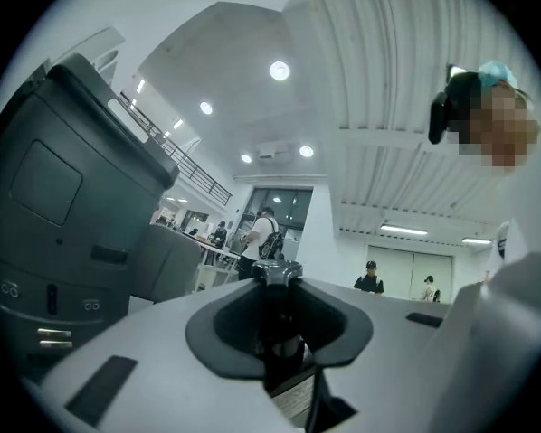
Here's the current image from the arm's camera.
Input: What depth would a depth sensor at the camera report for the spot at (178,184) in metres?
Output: About 4.48 m.
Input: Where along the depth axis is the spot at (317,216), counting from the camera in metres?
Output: About 4.83 m.
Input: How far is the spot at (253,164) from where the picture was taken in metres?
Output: About 5.93 m.
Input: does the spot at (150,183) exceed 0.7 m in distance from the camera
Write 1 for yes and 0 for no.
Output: 0
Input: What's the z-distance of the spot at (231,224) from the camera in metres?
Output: About 6.09 m.
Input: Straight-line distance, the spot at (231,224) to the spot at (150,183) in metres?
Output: About 5.96 m.
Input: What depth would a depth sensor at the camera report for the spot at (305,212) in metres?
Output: About 5.30 m.
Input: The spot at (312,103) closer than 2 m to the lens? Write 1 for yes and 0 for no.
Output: 0
